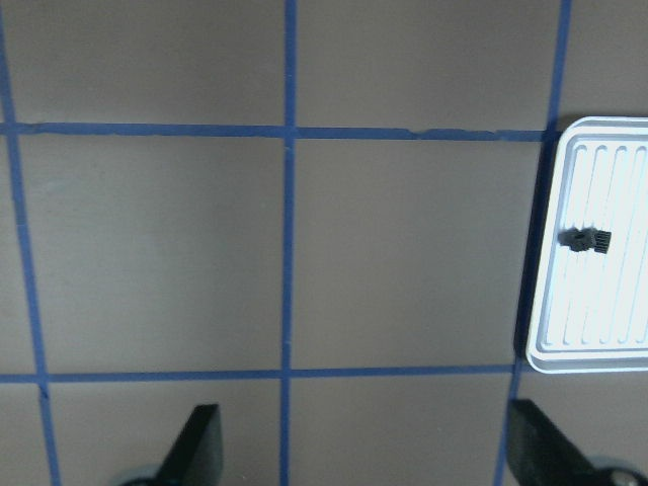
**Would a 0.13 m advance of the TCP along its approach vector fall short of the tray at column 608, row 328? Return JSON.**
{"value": true}

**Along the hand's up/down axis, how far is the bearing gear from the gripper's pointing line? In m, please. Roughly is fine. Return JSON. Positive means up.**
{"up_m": 0.03}

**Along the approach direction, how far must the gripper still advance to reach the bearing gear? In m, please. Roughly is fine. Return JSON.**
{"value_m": 0.29}

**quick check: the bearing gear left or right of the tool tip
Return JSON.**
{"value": "right"}

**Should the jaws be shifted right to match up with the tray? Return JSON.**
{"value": true}

